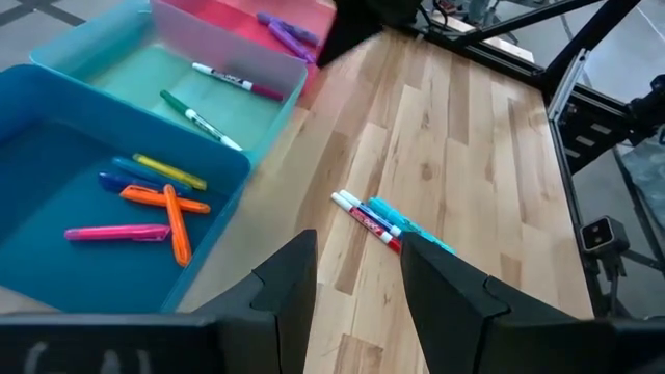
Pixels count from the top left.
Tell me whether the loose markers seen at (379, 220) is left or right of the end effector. Right
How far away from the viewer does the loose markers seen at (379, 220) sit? 0.413m
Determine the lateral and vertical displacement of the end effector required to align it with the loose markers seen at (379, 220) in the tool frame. Right: 0.044m, down: 0.121m
